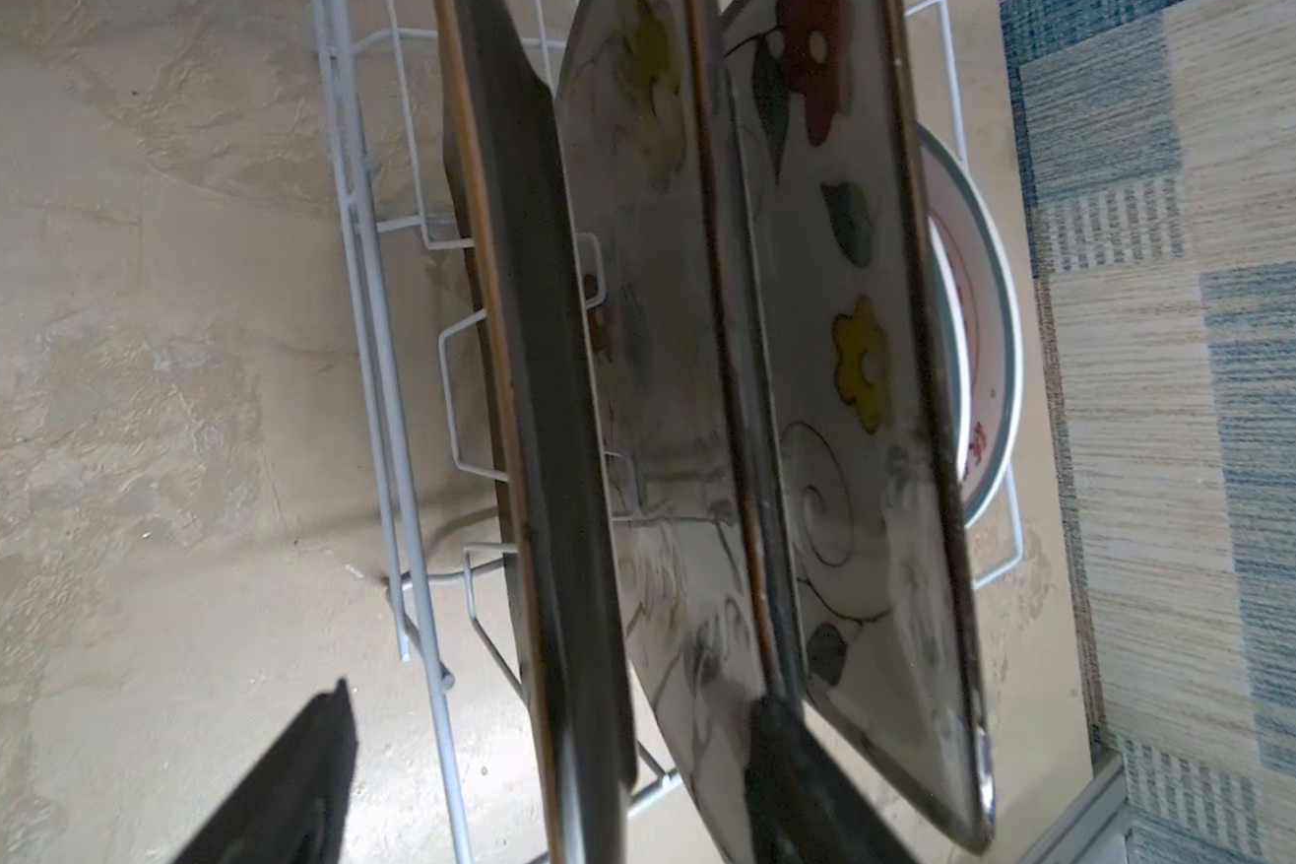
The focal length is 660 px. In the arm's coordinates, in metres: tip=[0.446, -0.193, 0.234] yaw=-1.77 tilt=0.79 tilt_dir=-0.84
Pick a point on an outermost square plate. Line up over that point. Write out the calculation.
Outermost square plate: at (812, 21)
Spot straight below the gripper: (556, 733)
Offset right in the picture ≈ 0.086 m
Offset up in the picture ≈ 0.140 m
Picture right, in the arm's axes = (cos(yaw), sin(yaw)) = (cos(-1.77), sin(-1.77)) = (-0.198, -0.980)
Picture up, in the arm's axes = (-sin(yaw), cos(yaw)) = (0.980, -0.198)
Move = offset right × picture right + offset up × picture up = 0.086 × (-0.198, -0.980) + 0.140 × (0.980, -0.198) = (0.120, -0.112) m
New position = tip + move = (0.446, -0.193) + (0.120, -0.112) = (0.566, -0.305) m
Distance to move = √(0.120² + (-0.112)²) = 0.164 m
Lined up already (within 0.02 m)? 0.164 ≥ 0.02, so no
